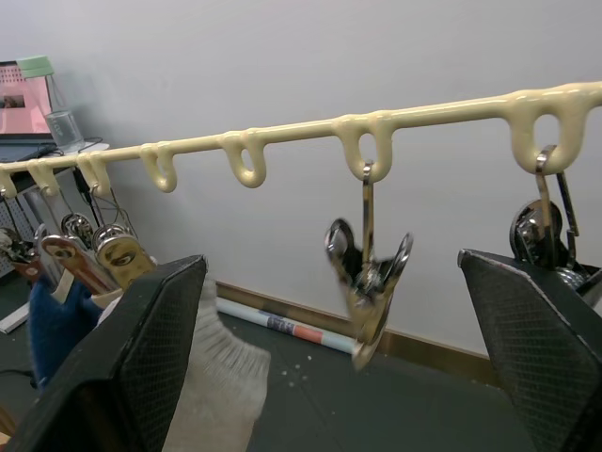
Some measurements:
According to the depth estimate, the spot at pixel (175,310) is 8.1 centimetres from the camera.
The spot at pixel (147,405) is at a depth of 6.6 centimetres.
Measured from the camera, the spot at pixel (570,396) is 6.2 centimetres away.
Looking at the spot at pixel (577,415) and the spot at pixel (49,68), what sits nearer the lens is the spot at pixel (577,415).
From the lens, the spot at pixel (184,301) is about 8.7 centimetres away.
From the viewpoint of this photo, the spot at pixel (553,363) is 6.7 centimetres away.
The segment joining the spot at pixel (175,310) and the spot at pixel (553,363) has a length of 7.6 centimetres.
